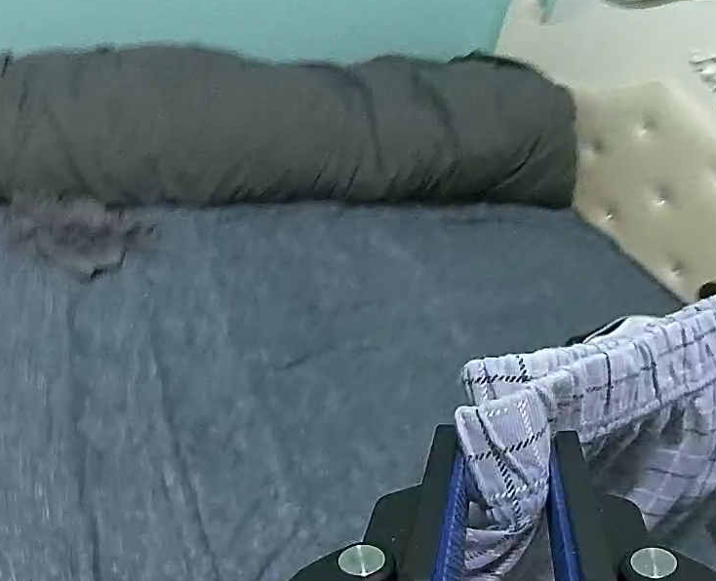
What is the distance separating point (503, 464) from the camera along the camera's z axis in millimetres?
115

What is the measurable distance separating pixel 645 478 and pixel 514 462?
0.070 meters

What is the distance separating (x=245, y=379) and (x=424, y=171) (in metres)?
0.535

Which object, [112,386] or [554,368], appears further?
[112,386]

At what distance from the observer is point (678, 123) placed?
930mm

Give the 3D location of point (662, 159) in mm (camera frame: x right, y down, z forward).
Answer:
(540, -241, 968)

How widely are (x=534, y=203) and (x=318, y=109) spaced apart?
0.462 m

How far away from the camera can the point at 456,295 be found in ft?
2.969

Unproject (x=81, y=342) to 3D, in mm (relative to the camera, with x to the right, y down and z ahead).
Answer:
(-335, 60, 667)

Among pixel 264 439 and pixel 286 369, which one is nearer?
pixel 264 439

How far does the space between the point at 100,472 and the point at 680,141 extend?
100.6 centimetres

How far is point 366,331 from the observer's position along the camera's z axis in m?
0.799

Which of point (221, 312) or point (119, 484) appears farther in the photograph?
point (221, 312)

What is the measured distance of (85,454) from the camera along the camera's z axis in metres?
0.544

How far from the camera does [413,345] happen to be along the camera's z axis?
79.6 cm

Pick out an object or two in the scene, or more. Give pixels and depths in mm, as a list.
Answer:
- bed (63, 449): 541 mm
- plaid shorts (658, 401): 150 mm
- headboard (707, 196): 892 mm

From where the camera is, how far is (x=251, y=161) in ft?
3.135

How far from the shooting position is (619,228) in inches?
42.58
